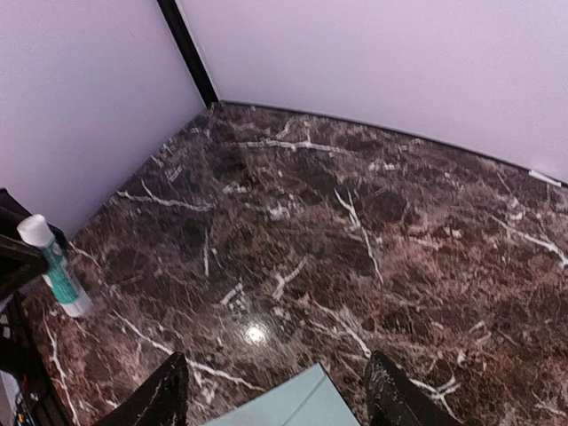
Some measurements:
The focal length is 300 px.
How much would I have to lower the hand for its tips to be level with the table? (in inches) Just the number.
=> 9.5
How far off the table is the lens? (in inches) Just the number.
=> 13.5
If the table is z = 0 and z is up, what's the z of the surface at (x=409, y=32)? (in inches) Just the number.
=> 7.1
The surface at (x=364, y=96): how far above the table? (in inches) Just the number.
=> 1.8
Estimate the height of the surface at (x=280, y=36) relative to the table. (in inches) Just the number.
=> 6.5
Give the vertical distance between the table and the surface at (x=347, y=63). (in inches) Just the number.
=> 4.4
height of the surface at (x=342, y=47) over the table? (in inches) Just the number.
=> 5.6
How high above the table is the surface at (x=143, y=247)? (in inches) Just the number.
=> 0.0
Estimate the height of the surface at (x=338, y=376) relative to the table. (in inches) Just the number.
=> 0.0
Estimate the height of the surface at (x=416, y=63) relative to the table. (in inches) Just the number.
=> 5.0
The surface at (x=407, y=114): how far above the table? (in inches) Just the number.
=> 1.0
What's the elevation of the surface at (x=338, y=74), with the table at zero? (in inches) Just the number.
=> 3.4
